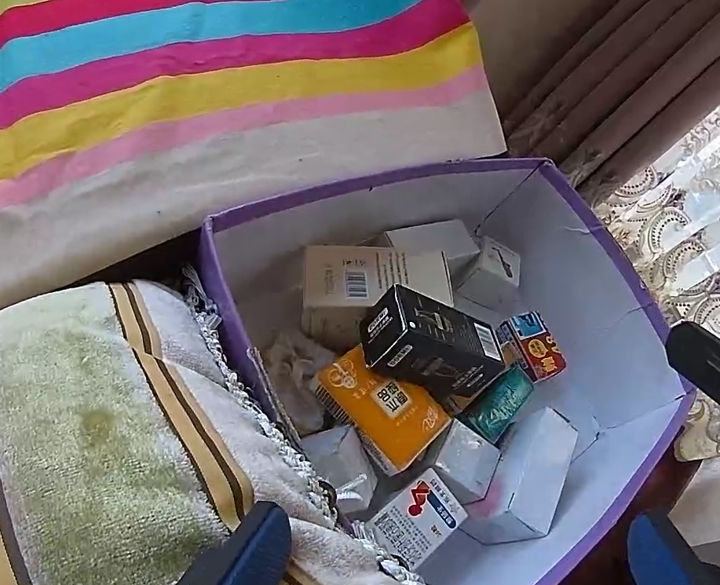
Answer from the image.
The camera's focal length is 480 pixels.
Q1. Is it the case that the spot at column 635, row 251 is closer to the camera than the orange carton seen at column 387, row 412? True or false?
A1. false

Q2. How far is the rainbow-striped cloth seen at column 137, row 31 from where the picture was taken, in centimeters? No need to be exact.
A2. The camera is 29 cm from the rainbow-striped cloth seen at column 137, row 31.

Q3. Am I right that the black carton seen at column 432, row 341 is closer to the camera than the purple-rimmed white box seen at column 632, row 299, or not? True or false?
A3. true

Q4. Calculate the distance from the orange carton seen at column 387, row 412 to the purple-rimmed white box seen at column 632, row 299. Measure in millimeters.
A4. The distance is about 232 mm.

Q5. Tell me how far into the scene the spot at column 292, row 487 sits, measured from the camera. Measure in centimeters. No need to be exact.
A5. Somewhere near 13 cm.

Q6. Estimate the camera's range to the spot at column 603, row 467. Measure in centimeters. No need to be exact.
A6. Depth: 30 cm.

